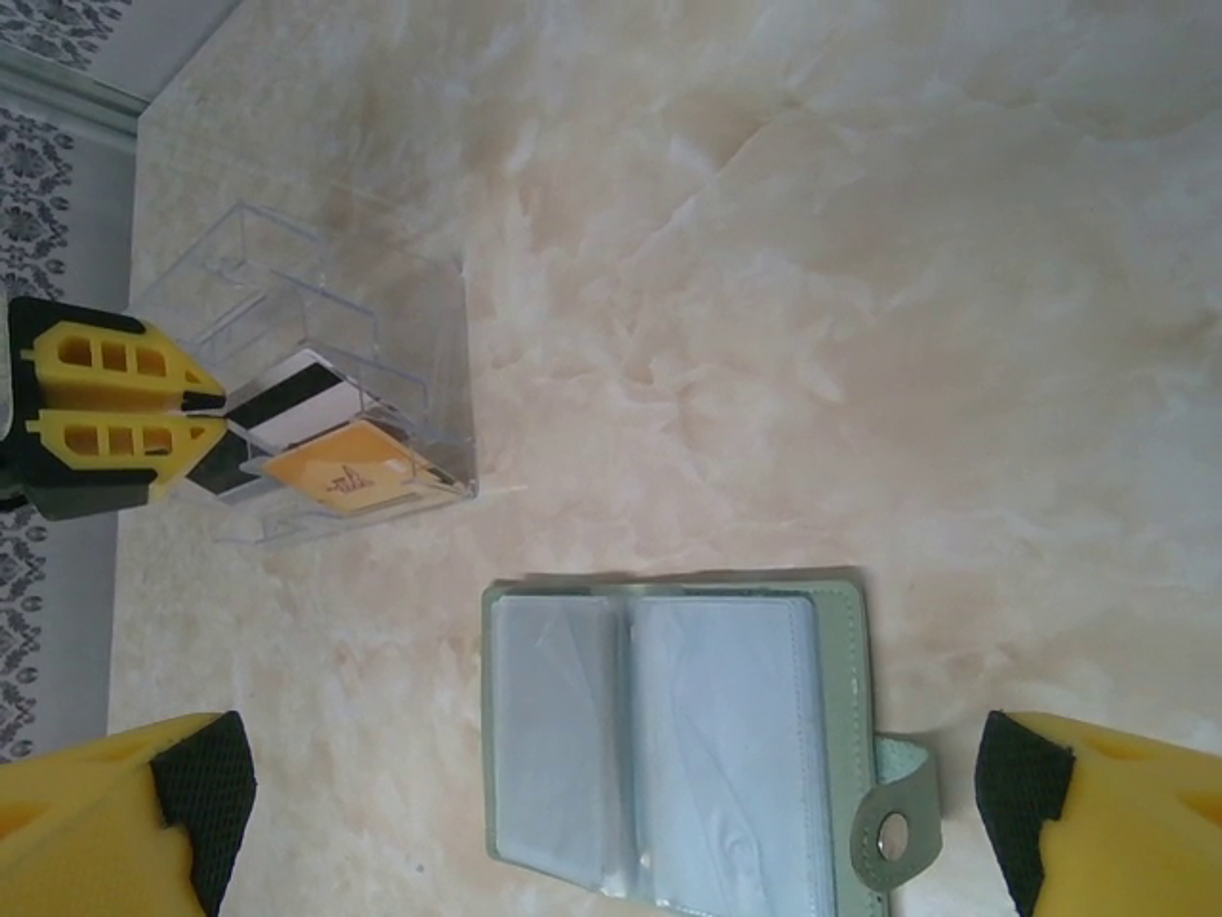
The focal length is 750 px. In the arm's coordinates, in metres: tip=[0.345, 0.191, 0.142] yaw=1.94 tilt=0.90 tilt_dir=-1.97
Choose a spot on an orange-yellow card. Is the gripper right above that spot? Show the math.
Orange-yellow card: at (354, 469)
Where the gripper would land: (959, 652)
Gap right in the picture ~ -0.230 m
Gap up in the picture ~ 0.063 m
Picture right, in the arm's axes = (cos(yaw), sin(yaw)) = (cos(1.94), sin(1.94)) = (-0.361, 0.933)
Picture up, in the arm's axes = (-sin(yaw), cos(yaw)) = (-0.933, -0.361)
Move = gap right * picture right + gap up * picture up = -0.230 * (-0.361, 0.933) + 0.063 * (-0.933, -0.361) = (0.024, -0.237) m
Target = tip + move = (0.345, 0.191) + (0.024, -0.237) = (0.369, -0.046) m
Distance to move = sqrt(0.024**2 + (-0.237)**2) = 0.238 m
Lined up (within 0.02 m)? 0.238 >= 0.02, so no
